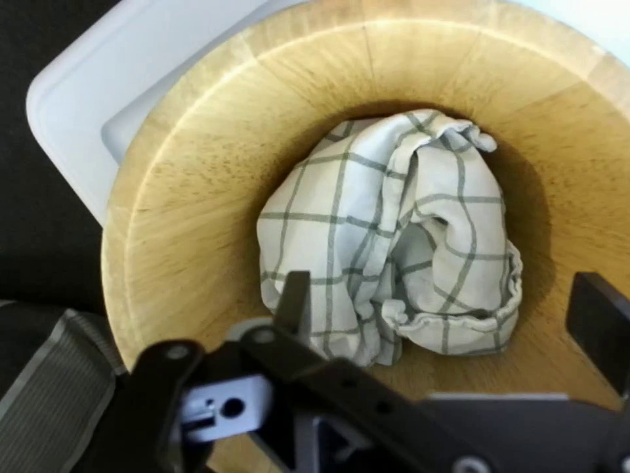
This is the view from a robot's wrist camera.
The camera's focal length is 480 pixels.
[INFO] the wooden bowl @ 622,171 → the dark grid @ 372,217 length: 14 centimeters
[INFO] point 71,322 → point 503,355 length: 49 centimeters
[INFO] point 591,445 → point 68,405 length: 57 centimeters
[INFO] point 180,58 → point 543,93 length: 25 centimeters
